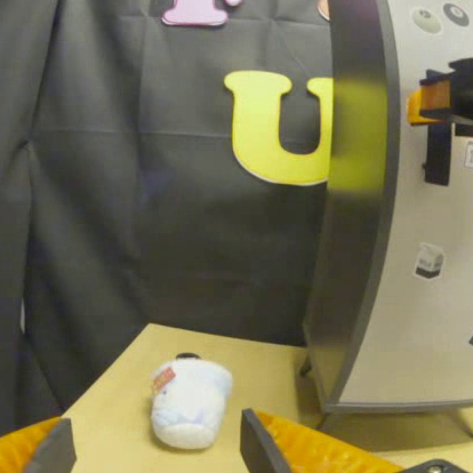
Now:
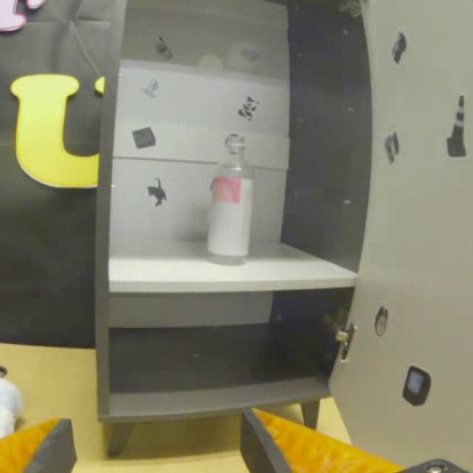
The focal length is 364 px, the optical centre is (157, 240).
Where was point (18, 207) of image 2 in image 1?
[231, 199]
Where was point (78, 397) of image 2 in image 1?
[271, 389]
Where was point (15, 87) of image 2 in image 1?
[228, 81]
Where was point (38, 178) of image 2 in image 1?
[254, 172]
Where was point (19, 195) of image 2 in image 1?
[233, 188]
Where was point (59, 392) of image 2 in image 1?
[250, 384]
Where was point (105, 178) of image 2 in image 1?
[389, 177]
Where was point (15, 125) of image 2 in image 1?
[231, 118]
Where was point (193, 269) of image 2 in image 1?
hidden
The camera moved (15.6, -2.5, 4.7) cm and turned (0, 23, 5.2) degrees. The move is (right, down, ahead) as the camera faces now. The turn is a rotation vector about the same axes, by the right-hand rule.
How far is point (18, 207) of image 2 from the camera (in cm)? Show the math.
In image 1: (231, 199)
Lens distortion: too large to triangulate
Depth: about 84.2 cm
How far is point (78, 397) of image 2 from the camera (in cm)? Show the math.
In image 1: (271, 389)
Lens distortion: too large to triangulate
Depth: about 67.6 cm
